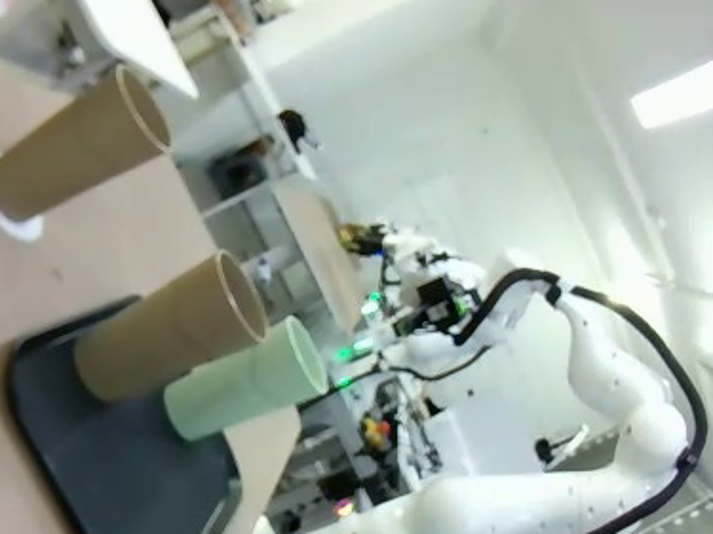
I'm trying to figure out if the surface at [42, 472] or the coaster near [18, 230] is closer to the camera. Which?

The surface at [42, 472].

I'm trying to figure out if the surface at [71, 337] or the surface at [641, 160] is closer to the camera. Which?

The surface at [71, 337].

I'm trying to figure out if the surface at [227, 363] or the surface at [229, 175] is closer to the camera. Which?

The surface at [227, 363].

I'm trying to figure out if the surface at [708, 325] or the surface at [339, 139] is closer to the camera. Which?

The surface at [708, 325].

Find the distance between the surface at [71, 337] and the coaster near [18, 230]. A rough figure will do.

0.1 metres.

How far is the surface at [339, 139] to the surface at [641, 160]? A rough figure will do.

2.4 metres.

